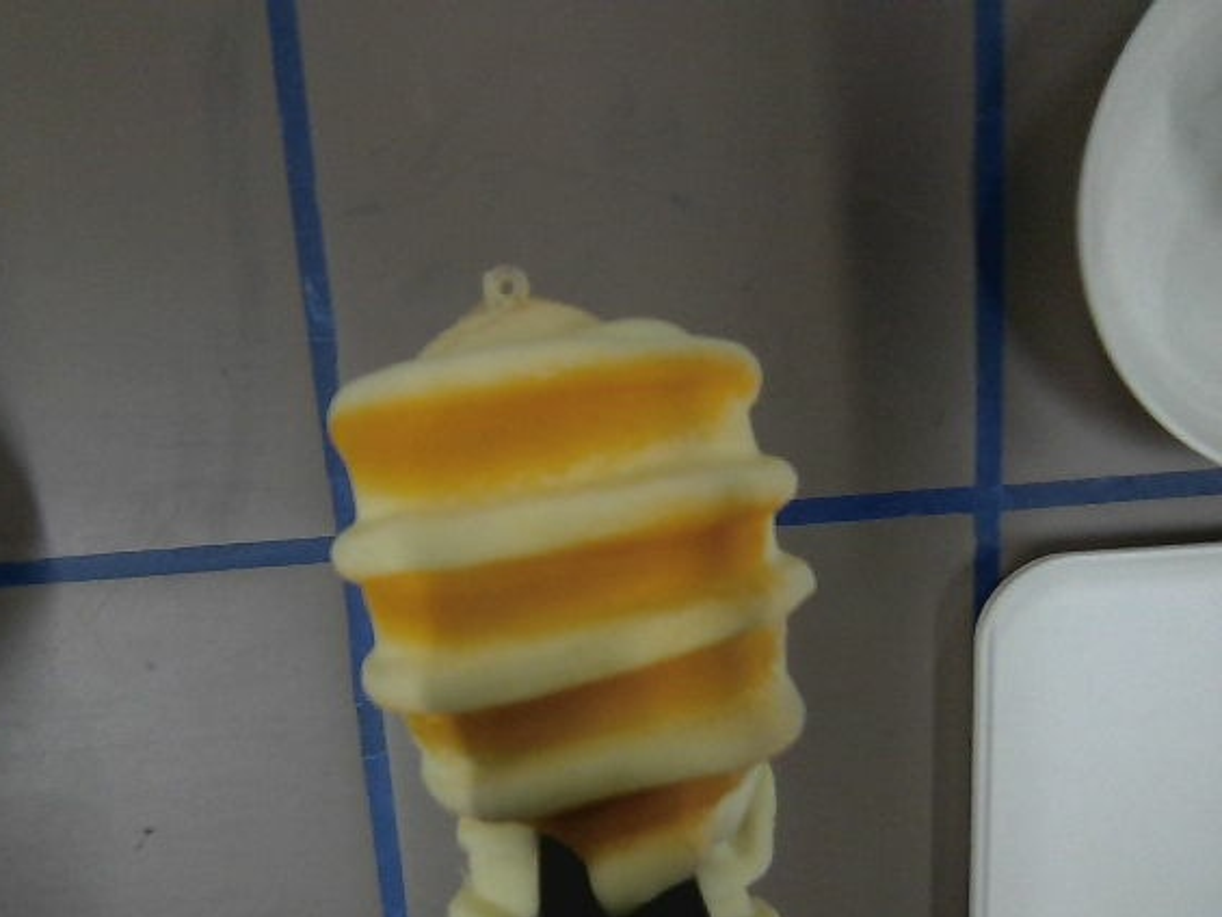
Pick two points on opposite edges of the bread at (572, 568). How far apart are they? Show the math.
Physical size ≈ 7.3 cm
Opposite edges: (561, 305), (585, 860)
Size in the image = √((585 − 561)² + (860 − 305)²) = 556 px
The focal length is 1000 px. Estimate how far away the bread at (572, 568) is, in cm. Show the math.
Depth = focal length × physical size ÷ size in the image = 1000 × 7.3 ÷ 556 = 13.1 cm
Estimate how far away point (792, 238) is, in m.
0.348
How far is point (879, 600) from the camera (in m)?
0.380
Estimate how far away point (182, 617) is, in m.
0.375
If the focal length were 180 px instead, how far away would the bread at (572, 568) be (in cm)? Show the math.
Depth = focal length × physical size ÷ size in the image = 180 × 7.3 ÷ 556 = 2.4 cm
